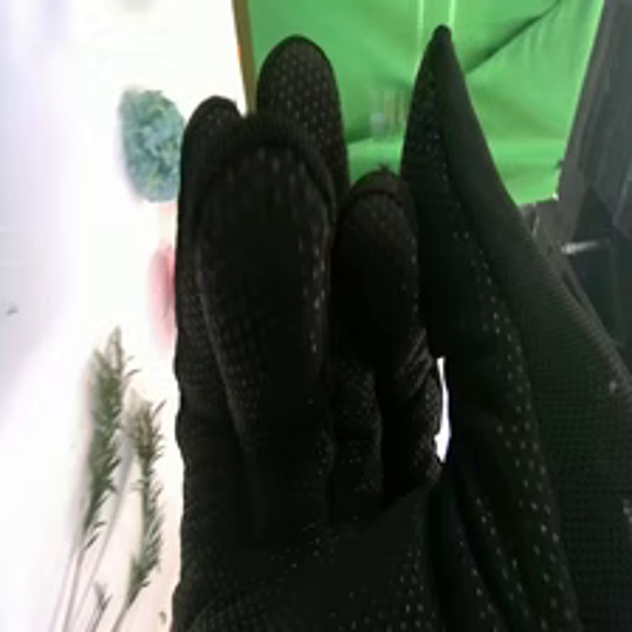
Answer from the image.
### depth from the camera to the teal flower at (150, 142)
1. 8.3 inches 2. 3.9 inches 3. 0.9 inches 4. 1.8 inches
1

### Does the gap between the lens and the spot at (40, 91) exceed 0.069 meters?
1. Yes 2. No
1

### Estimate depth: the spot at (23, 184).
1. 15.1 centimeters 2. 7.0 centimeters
1

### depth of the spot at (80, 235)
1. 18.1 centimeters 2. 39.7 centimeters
1

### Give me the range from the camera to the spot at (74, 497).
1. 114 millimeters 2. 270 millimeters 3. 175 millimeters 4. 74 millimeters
3

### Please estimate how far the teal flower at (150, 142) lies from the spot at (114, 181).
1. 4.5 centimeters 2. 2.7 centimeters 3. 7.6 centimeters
2

